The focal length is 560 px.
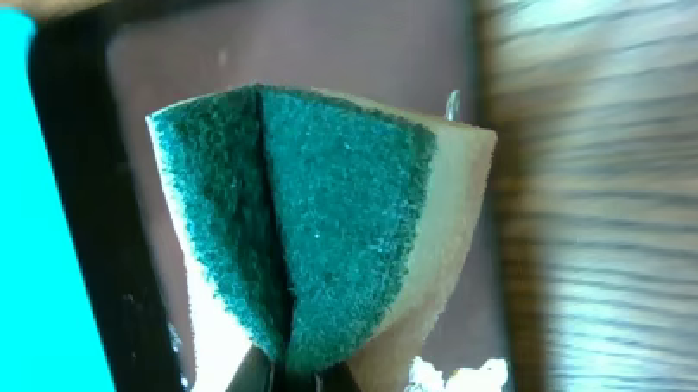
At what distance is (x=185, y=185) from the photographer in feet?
0.287

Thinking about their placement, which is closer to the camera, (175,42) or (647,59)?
(647,59)

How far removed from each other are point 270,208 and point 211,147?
0.013m

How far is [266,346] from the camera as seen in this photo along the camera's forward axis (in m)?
0.083

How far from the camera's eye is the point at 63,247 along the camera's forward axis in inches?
12.29

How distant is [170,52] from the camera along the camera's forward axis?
0.236 meters

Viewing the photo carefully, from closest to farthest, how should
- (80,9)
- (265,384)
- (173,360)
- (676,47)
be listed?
(265,384), (676,47), (80,9), (173,360)

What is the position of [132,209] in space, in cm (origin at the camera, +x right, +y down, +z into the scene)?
(-10.6, 0.7, 26.6)

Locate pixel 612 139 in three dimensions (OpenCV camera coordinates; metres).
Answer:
(0.080, -0.018, 0.179)

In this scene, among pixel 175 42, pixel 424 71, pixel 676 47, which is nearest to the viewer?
pixel 676 47

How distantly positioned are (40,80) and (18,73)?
0.079m

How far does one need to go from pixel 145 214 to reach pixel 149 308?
4.7 cm

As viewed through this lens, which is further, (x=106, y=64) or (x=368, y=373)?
(x=106, y=64)

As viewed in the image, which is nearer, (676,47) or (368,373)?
(368,373)

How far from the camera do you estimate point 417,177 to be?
0.087m

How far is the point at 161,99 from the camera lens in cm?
24.6

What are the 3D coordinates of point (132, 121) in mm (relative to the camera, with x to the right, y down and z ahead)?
(-103, -35, 256)

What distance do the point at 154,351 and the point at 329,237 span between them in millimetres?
225

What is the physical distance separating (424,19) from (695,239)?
0.349 ft

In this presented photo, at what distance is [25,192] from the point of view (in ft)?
1.028

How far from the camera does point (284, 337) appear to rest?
3.30 inches

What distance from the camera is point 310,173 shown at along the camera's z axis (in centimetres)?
8.8

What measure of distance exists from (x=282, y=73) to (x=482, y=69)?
7.6 centimetres
